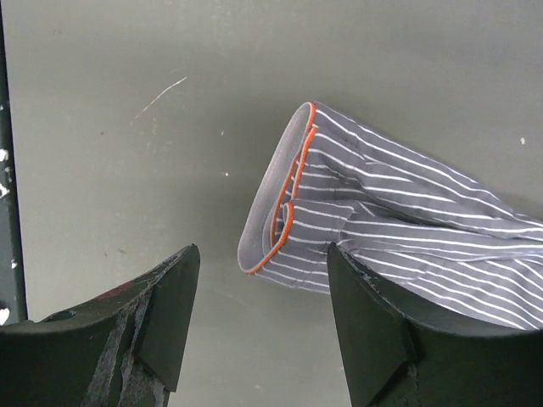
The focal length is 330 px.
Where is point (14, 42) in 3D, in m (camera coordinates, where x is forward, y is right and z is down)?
(0.148, -0.115, -0.074)

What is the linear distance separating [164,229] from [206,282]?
3.9 centimetres

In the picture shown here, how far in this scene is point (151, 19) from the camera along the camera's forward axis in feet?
0.51

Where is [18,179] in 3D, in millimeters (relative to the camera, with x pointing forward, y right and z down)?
(160, -123, -13)

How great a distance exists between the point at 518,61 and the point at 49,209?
10.73 inches

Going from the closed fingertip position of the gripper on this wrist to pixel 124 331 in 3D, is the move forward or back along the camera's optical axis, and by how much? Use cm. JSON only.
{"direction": "back", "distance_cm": 7.9}

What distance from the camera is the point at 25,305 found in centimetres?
17.3

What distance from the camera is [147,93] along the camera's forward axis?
16.2 centimetres

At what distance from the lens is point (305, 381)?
0.706 ft

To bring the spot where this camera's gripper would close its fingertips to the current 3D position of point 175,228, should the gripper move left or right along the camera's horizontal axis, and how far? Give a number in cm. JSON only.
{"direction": "left", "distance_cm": 4.8}

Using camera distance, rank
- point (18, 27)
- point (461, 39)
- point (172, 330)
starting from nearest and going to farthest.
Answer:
1. point (172, 330)
2. point (18, 27)
3. point (461, 39)

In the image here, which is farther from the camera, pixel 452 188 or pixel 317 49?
pixel 452 188

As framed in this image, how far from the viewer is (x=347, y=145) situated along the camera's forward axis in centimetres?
16.6

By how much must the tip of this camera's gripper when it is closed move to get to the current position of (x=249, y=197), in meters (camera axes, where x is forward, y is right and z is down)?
(0.034, -0.008, -0.025)

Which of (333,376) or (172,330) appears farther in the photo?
(333,376)

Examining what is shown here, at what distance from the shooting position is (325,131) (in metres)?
0.16

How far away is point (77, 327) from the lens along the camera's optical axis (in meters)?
0.06

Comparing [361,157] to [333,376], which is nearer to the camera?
[361,157]

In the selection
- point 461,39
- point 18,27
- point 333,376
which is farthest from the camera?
point 333,376

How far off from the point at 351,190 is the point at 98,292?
0.15 m

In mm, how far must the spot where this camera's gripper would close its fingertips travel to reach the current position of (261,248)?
32

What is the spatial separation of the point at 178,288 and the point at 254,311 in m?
0.10

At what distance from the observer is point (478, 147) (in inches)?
7.89

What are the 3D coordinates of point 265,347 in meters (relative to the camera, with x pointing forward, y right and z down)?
(0.205, -0.003, 0.087)

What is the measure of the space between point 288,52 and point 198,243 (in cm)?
11.2

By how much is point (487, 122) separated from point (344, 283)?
153 millimetres

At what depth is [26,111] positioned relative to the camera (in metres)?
0.15
